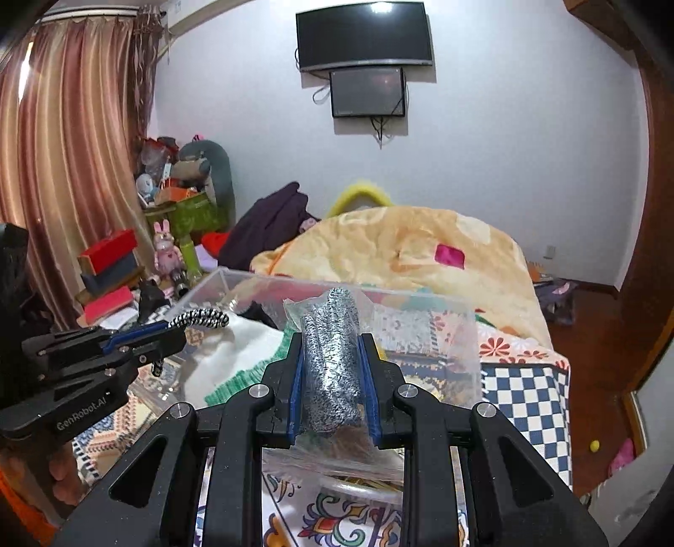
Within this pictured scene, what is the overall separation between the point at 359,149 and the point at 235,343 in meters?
1.41

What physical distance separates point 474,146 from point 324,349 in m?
1.48

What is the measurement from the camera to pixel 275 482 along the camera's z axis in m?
0.14

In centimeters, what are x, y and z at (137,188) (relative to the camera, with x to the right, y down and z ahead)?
(-137.7, -65.1, 140.7)

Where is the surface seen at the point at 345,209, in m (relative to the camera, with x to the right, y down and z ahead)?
(0.096, -0.415, 1.512)

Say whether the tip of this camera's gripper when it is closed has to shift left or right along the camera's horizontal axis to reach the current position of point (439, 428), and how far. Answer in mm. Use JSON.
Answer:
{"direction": "right", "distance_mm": 29}

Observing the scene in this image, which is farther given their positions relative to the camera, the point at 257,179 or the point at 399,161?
the point at 257,179

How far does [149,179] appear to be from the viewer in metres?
1.47

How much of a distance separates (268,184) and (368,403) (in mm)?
1691

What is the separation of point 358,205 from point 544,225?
119.6cm

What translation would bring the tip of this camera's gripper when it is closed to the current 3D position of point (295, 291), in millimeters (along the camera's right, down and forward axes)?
(-33, -25, 114)

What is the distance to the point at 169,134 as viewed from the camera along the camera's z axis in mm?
1548

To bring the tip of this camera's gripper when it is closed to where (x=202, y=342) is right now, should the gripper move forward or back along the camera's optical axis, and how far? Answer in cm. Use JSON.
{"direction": "forward", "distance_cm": 4.7}

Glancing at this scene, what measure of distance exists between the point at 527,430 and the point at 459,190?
4.625 feet

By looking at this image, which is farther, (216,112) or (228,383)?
(216,112)

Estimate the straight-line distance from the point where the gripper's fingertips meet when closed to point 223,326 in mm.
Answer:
100

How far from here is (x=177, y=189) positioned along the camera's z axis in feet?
4.32

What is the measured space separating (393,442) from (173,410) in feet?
0.22

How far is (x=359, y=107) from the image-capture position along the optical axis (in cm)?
114.0

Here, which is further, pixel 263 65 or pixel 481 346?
pixel 263 65

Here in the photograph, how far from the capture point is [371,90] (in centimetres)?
106.8

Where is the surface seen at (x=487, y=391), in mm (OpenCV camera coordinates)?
(143, 102, 187)

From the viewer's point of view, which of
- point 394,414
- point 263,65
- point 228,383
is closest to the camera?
point 394,414

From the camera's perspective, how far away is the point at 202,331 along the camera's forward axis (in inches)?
7.05

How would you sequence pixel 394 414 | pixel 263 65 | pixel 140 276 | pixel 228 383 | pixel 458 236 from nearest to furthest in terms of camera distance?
pixel 394 414 → pixel 228 383 → pixel 458 236 → pixel 140 276 → pixel 263 65

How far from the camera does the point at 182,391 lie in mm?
152

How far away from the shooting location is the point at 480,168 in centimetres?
116.8
